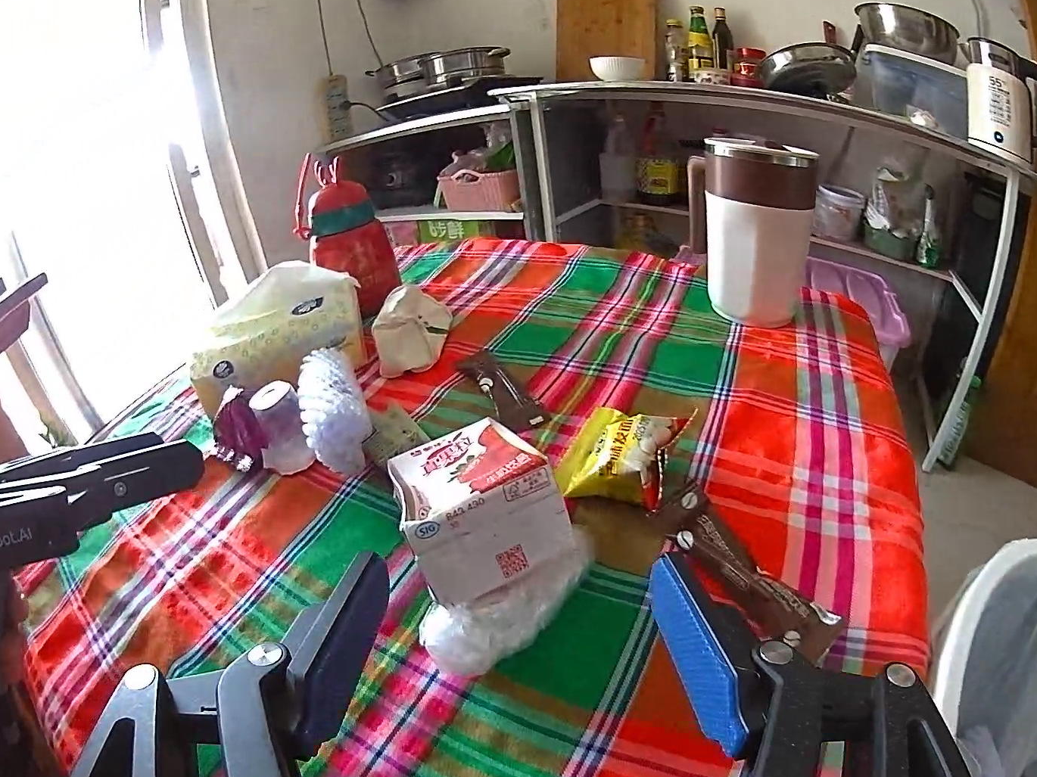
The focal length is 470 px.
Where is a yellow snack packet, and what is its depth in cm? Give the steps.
Position in the image: (614, 458)
Endpoints: (614, 498), (627, 415)
Apparent size = sqrt((627 - 614)^2 + (498 - 415)^2) = 84 px
True size: about 3.7 cm
Distance from the camera = focal length * true size / apparent size = 470 * 3.7 / 84 = 20.7 cm
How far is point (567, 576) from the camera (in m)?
0.16
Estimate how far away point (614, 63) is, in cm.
69.8
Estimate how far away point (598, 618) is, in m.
0.16
